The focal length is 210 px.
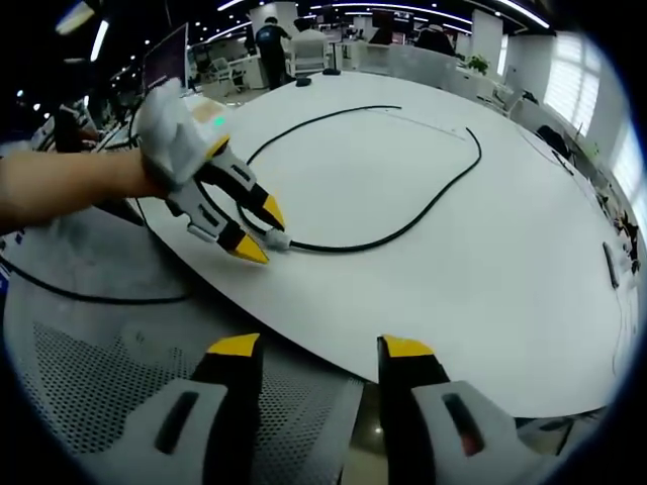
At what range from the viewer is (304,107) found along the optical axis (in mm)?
534

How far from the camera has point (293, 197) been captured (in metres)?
0.316

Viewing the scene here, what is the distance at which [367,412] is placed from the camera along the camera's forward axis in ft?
0.500

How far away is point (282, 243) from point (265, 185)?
137 mm

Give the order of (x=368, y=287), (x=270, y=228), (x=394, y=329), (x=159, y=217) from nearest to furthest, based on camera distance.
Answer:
1. (x=394, y=329)
2. (x=368, y=287)
3. (x=270, y=228)
4. (x=159, y=217)

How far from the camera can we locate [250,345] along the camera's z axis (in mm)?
93

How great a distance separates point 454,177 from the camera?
0.330m

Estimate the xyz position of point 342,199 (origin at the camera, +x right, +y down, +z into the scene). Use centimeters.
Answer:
(2.8, -6.7, 30.7)

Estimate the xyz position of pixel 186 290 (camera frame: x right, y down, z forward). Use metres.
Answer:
(-0.182, 0.060, 0.238)

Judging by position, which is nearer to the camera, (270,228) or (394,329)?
(394,329)

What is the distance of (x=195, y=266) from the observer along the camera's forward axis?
259mm

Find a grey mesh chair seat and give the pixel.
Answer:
(92, 384)

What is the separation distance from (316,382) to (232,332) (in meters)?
0.108

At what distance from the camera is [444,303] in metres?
0.211

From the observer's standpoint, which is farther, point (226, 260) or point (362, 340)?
point (226, 260)

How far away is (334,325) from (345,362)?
0.132 ft

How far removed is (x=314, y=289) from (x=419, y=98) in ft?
2.557

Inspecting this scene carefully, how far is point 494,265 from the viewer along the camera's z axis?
9.03 inches
